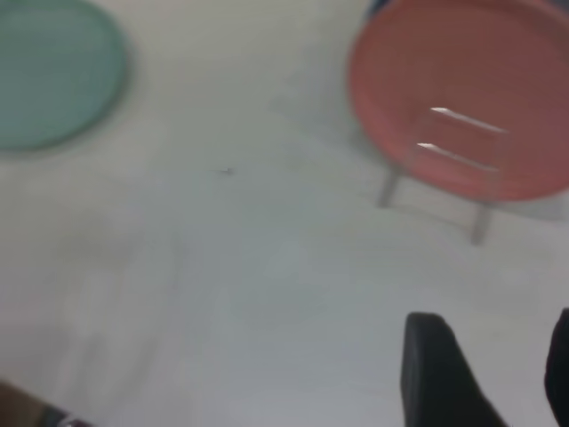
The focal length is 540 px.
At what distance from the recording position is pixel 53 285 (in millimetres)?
470

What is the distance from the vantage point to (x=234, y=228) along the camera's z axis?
1.594ft

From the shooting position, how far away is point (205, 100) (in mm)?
554

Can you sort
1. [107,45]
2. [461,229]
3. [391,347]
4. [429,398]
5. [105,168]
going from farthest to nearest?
1. [107,45]
2. [105,168]
3. [461,229]
4. [391,347]
5. [429,398]

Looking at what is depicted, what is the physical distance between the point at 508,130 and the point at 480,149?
1.11 inches

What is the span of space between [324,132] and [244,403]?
262mm

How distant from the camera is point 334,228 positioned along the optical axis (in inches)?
18.92

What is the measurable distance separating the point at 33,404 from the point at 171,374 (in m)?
0.109

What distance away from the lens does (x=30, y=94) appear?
1.840 ft

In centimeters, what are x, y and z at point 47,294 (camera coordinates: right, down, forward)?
(-19.9, 6.5, 46.7)

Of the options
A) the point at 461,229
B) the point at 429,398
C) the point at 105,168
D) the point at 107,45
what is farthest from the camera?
the point at 107,45

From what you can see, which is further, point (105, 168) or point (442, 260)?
point (105, 168)

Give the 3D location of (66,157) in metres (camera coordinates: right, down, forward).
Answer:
(-0.208, -0.059, 0.531)

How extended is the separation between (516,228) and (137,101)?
0.383 meters

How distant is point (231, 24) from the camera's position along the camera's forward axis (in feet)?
1.971

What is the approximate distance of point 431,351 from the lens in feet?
0.341

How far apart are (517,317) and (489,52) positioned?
207 millimetres

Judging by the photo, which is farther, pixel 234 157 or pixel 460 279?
pixel 234 157

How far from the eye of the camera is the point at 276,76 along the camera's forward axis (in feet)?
1.850

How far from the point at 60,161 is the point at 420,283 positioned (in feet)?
1.168

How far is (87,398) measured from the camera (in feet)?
1.398

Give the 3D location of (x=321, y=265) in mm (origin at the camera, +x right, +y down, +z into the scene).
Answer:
(36, 41, 465)

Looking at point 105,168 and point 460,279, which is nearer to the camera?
point 460,279
